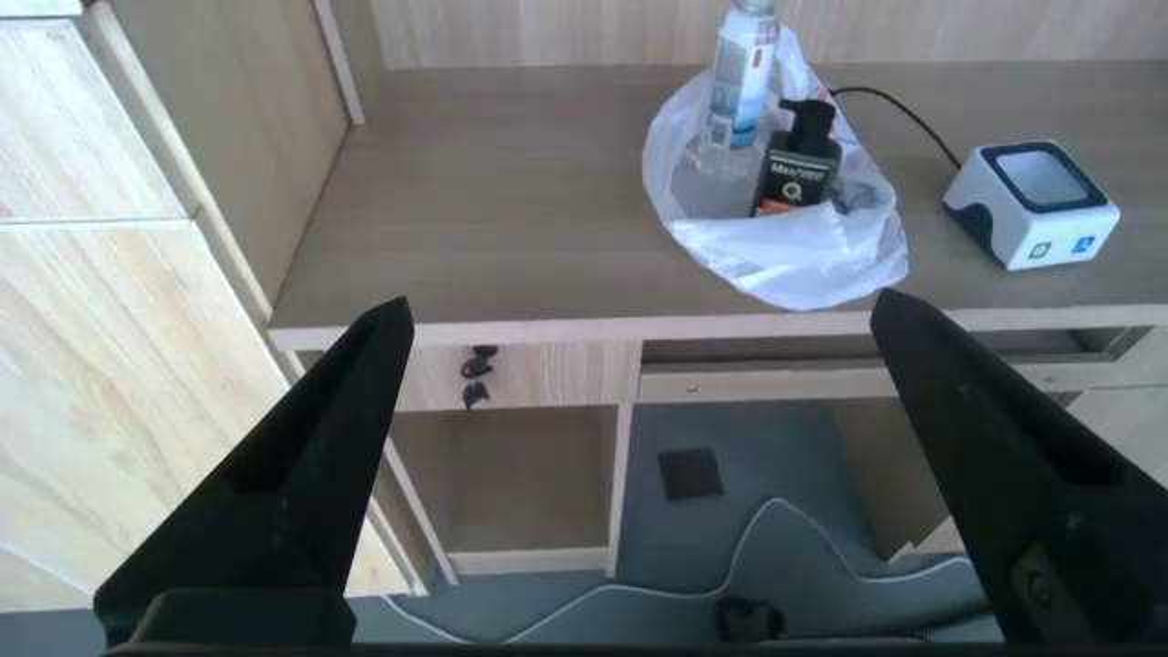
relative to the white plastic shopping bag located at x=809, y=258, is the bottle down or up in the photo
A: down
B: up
B: up
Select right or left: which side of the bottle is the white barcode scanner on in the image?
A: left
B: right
B: right
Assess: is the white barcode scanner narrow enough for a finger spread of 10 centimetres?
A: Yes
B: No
B: No
